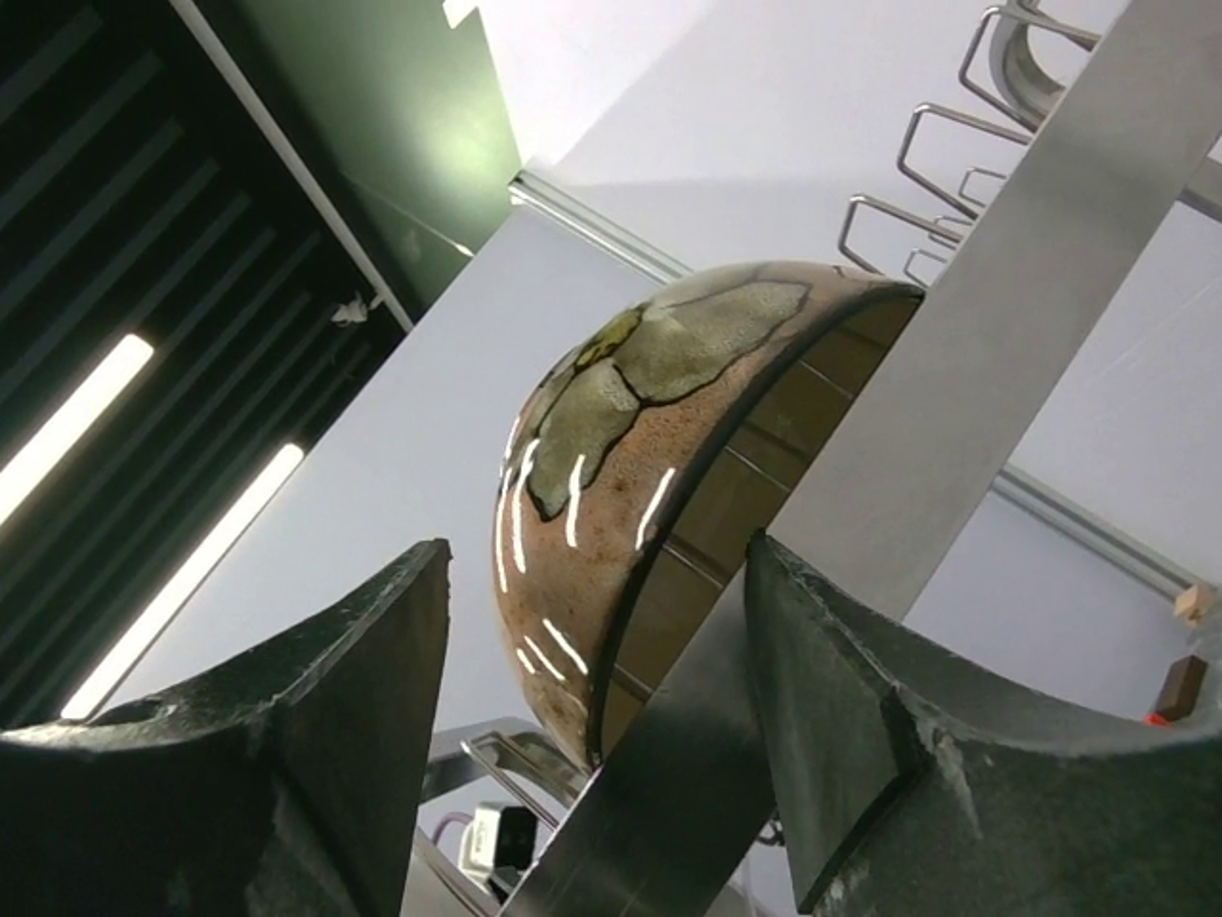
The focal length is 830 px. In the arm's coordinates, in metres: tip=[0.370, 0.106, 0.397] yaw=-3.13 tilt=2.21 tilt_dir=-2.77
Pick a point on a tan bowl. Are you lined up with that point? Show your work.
Tan bowl: at (678, 419)
Going straight down, the gripper lands at: (596, 554)
Error right in the picture ≈ 0.023 m
Error up in the picture ≈ -0.018 m (as if seen from straight overhead; perspective puts the point's pixel above the landing spot)
Picture right, in the arm's axes = (cos(yaw), sin(yaw)) = (cos(-3.13), sin(-3.13)) = (-1.000, -0.012)
Picture up, in the arm's axes = (-sin(yaw), cos(yaw)) = (0.012, -1.000)
Move = error right · picture right + error up · picture up = 0.023 · (-1.000, -0.012) + (-0.018) · (0.012, -1.000) = (-0.023, 0.018) m
New position = tip + move = (0.370, 0.106) + (-0.023, 0.018) = (0.347, 0.124) m
Length of the move = √((-0.023)² + 0.018²) = 0.029 m
Lined up (within 0.02 m)? 0.029 ≥ 0.02, so no
